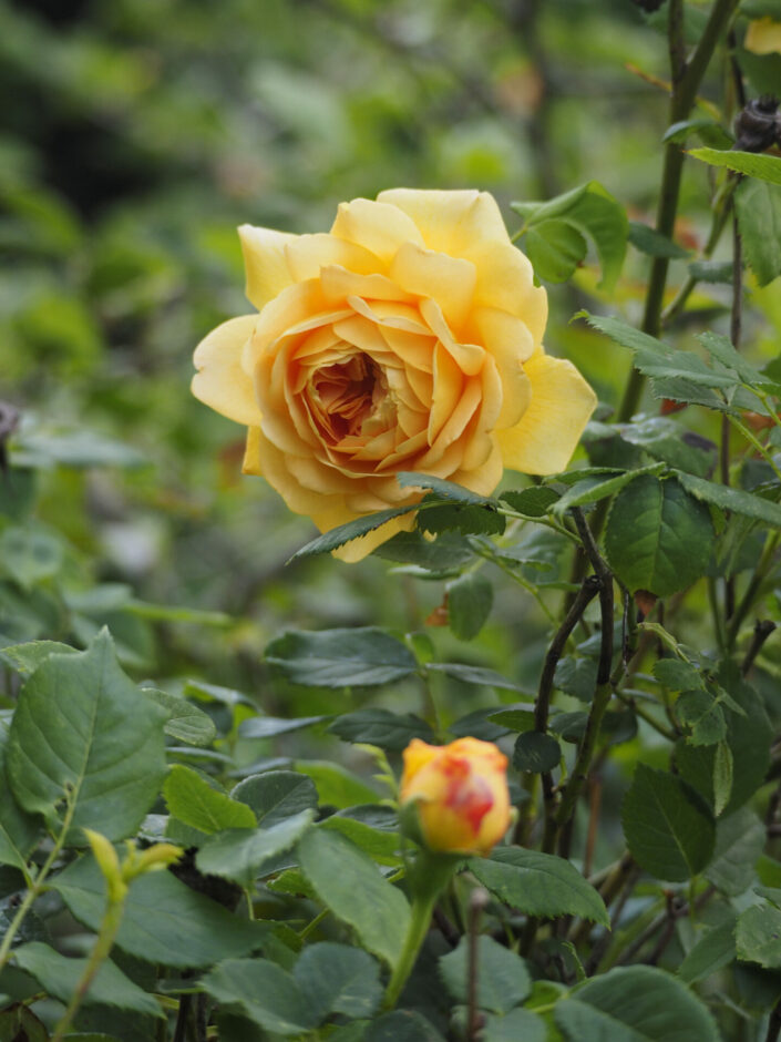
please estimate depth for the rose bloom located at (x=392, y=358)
38.8 cm
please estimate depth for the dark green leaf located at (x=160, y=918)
33.5 cm
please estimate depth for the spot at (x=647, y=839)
40.1 cm
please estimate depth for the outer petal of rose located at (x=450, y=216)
39.5 cm
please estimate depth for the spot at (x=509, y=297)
38.7 cm
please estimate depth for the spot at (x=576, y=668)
40.5 cm
